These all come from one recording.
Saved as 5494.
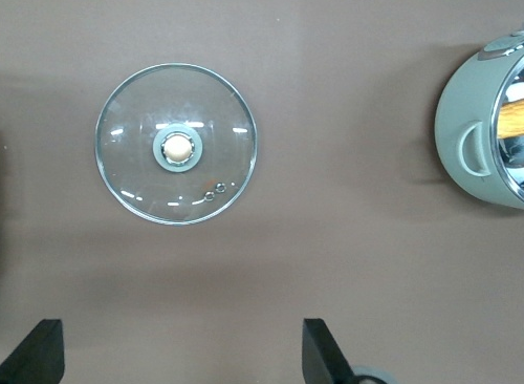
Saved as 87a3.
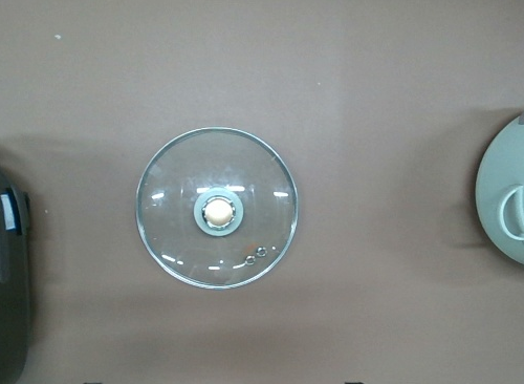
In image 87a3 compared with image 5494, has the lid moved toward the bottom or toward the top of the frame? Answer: toward the bottom
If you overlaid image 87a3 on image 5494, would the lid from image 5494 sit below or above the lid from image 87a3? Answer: above
